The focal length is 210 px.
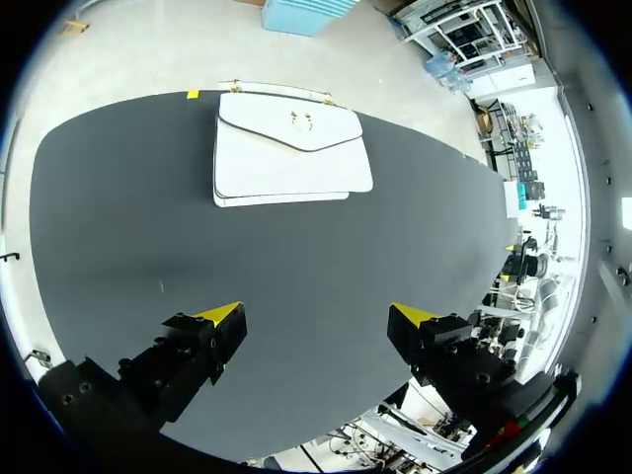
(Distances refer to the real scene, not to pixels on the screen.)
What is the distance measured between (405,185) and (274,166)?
31.0 cm

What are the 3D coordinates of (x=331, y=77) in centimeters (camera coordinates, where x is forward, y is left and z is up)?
(126.2, -11.7, 119.7)

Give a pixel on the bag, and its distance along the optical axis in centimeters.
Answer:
[288,147], 21.2 centimeters

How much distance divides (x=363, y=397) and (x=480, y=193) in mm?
902

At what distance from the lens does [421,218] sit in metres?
0.436

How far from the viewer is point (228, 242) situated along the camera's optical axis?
24.4cm

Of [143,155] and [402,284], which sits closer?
[143,155]

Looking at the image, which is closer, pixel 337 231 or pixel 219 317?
pixel 219 317

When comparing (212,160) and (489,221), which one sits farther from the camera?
(489,221)

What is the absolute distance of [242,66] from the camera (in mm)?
934

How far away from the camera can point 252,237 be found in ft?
0.849

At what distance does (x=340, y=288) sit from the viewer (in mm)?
327

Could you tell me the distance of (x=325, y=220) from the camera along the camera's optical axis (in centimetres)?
31.1

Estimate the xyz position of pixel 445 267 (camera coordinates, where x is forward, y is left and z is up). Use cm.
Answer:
(51.0, -37.1, -9.2)

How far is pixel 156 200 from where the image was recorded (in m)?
0.197

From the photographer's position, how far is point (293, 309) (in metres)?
0.287

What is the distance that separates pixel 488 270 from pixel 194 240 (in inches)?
47.50

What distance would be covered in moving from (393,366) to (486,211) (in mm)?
833
